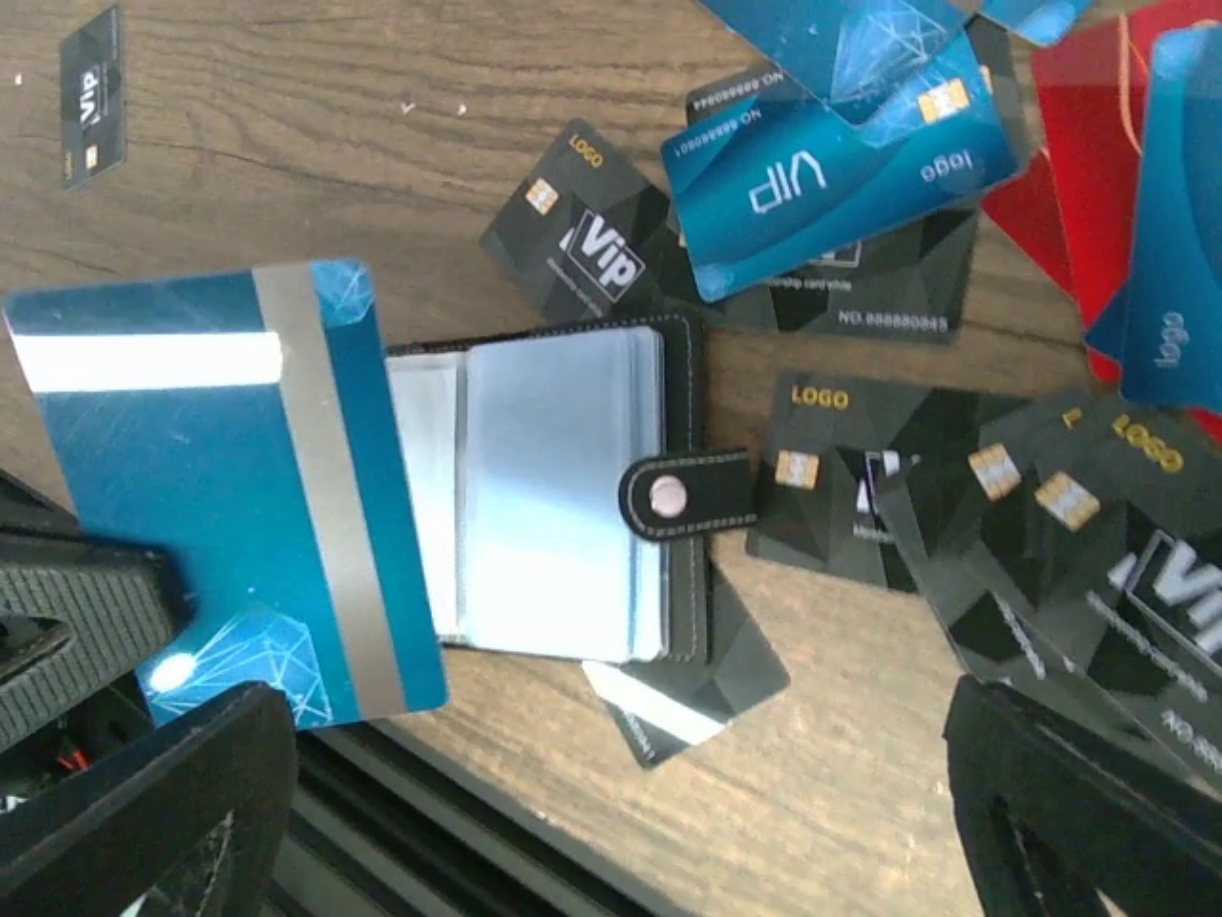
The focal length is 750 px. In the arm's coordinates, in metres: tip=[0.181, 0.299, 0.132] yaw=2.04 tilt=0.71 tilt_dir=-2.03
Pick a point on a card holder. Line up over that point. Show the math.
Card holder: pixel (556, 480)
Where the gripper would land: (820, 631)
Offset right in the image: about -0.073 m
Offset up in the image: about 0.042 m
Image right, in the arm's axes = (cos(yaw), sin(yaw)) = (cos(2.04), sin(2.04)) = (-0.452, 0.892)
Image up, in the arm's axes = (-sin(yaw), cos(yaw)) = (-0.892, -0.452)
Move = offset right * image right + offset up * image up = -0.073 * (-0.452, 0.892) + 0.042 * (-0.892, -0.452) = (-0.004, -0.084) m
Goal = tip + move = (0.181, 0.299) + (-0.004, -0.084) = (0.177, 0.215) m
Distance to move = sqrt((-0.004)^2 + (-0.084)^2) = 0.084 m
Lined up to begin with (within 0.02 m)? 0.084 >= 0.02, so no
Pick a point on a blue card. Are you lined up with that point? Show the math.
Blue card: pixel (212, 497)
Where the gripper would land: (820, 631)
Offset right in the image: about -0.070 m
Offset up in the image: about 0.031 m
Image right, in the arm's axes = (cos(yaw), sin(yaw)) = (cos(2.04), sin(2.04)) = (-0.452, 0.892)
Image up, in the arm's axes = (-sin(yaw), cos(yaw)) = (-0.892, -0.452)
Move = offset right * image right + offset up * image up = -0.070 * (-0.452, 0.892) + 0.031 * (-0.892, -0.452) = (0.004, -0.076) m
Goal = tip + move = (0.181, 0.299) + (0.004, -0.076) = (0.185, 0.223) m
Distance to move = sqrt(0.004^2 + (-0.076)^2) = 0.076 m
Lined up (within 0.02 m)? 0.076 >= 0.02, so no
